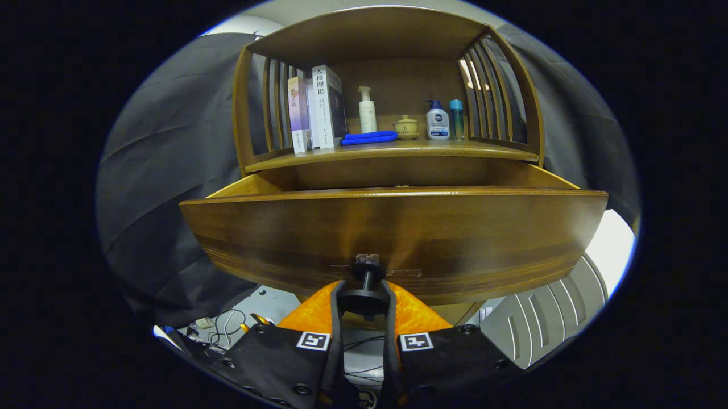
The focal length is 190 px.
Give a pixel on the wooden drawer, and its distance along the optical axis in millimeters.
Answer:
(392,238), 127 millimeters

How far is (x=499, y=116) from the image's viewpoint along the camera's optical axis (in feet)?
0.934

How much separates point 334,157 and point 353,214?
17.5 cm

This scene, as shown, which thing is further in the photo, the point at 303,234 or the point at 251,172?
the point at 251,172

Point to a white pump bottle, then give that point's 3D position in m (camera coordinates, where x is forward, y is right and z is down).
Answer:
[367,111], at (0.426, -0.004, -0.306)

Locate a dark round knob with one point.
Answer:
(365, 287)

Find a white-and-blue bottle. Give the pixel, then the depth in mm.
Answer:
[437, 120], 414 mm

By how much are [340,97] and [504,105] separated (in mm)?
435

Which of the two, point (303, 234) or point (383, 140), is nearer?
point (303, 234)

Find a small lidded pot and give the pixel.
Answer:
(406, 126)

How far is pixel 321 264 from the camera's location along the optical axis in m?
0.147

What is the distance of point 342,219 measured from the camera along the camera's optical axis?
0.125m

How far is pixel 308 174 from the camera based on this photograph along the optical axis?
0.409 metres

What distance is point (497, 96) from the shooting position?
0.833 feet

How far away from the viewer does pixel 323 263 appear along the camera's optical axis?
0.477ft

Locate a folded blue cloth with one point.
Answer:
(369, 137)

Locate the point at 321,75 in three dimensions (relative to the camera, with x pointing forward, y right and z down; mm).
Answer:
(315, -115, -371)

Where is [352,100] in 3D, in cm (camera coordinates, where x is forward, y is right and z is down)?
(49.5, -5.2, -41.1)

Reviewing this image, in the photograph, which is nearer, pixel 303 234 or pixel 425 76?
pixel 303 234

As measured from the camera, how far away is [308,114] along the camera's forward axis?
1.264ft

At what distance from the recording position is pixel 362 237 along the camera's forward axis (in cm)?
13.0

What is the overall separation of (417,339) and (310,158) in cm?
28.8

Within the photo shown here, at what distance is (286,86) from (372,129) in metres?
0.286
